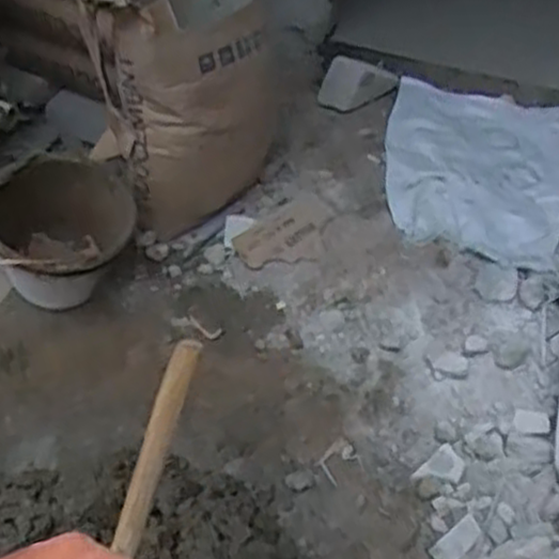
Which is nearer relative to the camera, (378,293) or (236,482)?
(236,482)

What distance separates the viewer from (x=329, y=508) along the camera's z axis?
1422 millimetres

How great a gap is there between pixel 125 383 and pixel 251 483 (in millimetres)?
295

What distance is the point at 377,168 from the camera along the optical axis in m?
1.855

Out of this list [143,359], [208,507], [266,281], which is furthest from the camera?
[266,281]

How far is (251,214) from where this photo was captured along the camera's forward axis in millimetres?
1796

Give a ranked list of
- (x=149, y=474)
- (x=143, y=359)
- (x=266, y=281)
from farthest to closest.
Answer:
(x=266, y=281)
(x=143, y=359)
(x=149, y=474)

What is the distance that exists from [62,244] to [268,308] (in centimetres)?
41.8

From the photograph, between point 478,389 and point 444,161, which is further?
point 444,161

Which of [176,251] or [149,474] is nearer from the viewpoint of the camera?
[149,474]

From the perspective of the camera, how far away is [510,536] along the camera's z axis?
1370 millimetres

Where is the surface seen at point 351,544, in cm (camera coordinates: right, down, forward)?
(11.8, 43.5, 138.7)

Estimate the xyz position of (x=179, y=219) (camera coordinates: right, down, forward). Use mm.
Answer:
(-210, -125, 1757)

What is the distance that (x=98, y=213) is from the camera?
5.183ft

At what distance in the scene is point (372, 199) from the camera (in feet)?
5.928

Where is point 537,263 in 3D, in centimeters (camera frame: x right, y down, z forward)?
(50.8, -3.2, 164.8)

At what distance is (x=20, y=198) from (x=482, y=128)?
1.078 metres

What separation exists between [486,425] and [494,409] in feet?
0.133

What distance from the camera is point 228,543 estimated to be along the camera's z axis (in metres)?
1.341

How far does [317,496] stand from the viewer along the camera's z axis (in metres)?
1.431

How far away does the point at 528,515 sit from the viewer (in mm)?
1391

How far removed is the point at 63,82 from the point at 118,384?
69.0cm

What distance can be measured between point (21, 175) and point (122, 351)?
36.2 centimetres
